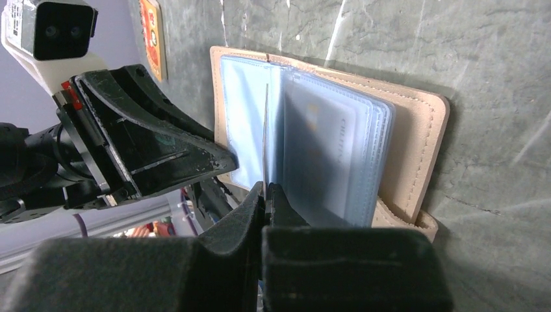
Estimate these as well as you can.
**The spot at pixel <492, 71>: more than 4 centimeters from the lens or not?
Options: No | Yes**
Yes

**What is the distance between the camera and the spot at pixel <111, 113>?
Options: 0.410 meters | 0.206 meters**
0.206 meters

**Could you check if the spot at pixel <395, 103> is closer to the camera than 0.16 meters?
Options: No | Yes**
Yes

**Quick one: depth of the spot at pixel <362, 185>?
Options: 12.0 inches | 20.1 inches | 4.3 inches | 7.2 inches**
4.3 inches

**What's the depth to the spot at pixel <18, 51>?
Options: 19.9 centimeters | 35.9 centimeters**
19.9 centimeters

